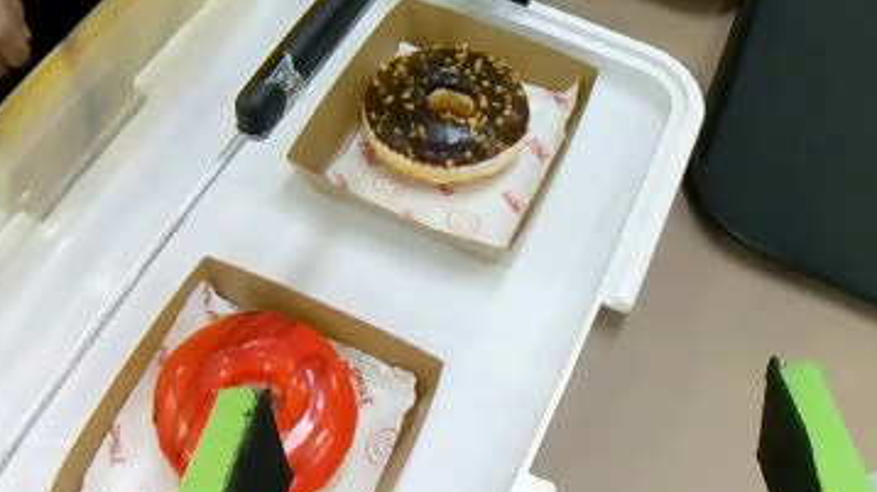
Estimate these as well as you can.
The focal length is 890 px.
Which side of the image, right or left, is nearer to the black tray located at (875, 150)?
Right.

Suppose the lens faces south horizontally: is the black tray located at (875, 150) more to the west or east of the image centre?
West.

